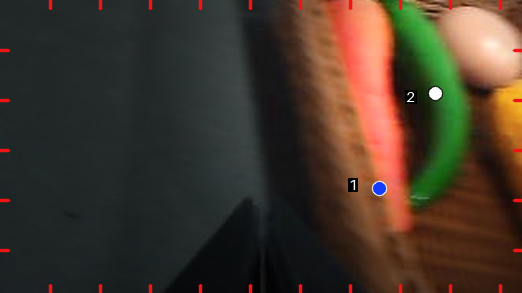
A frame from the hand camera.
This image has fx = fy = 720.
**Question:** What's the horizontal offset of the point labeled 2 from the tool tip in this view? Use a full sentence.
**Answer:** The lateral offset of the point labeled 2 from the gripper fingertips is 0.086 meters right.

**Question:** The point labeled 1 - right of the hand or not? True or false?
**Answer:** true

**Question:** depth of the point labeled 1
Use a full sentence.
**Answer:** Measured from the camera, the point labeled 1 is 0.239 meters away.

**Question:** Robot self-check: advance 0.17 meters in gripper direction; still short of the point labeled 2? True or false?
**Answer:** true

